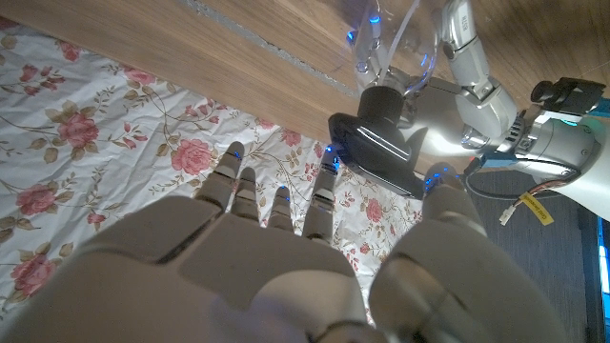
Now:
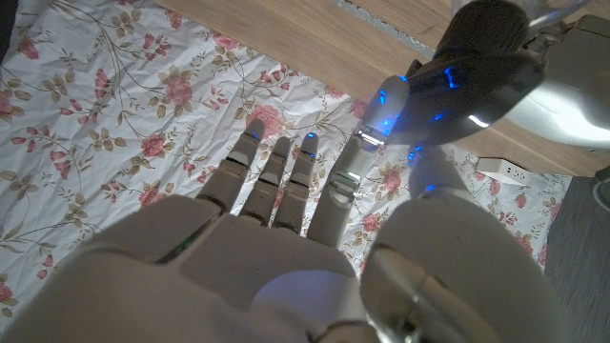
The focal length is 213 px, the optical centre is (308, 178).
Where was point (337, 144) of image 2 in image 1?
[274, 171]
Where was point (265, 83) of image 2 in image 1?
[191, 117]
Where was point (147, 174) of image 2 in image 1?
[27, 238]
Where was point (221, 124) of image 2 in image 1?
[140, 163]
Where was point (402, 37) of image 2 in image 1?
[318, 74]
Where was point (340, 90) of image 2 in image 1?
[270, 122]
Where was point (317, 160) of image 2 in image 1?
[257, 189]
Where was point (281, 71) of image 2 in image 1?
[208, 106]
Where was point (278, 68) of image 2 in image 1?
[205, 102]
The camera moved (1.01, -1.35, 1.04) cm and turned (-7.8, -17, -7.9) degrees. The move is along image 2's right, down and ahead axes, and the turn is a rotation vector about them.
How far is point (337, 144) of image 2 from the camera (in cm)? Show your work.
In image 1: (274, 171)
Lens distortion: small
Without the rotation = (274, 171) rotated by (7.8, 17, 7.9) degrees = (341, 141)
Parallax in x = 341 - 337 = 4 px, too small to triangulate
Depth ~ 56.4 cm
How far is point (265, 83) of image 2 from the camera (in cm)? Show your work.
In image 1: (191, 117)
Lens distortion: small, but non-square pixels can throw off triangulation
Depth ~ 51.5 cm
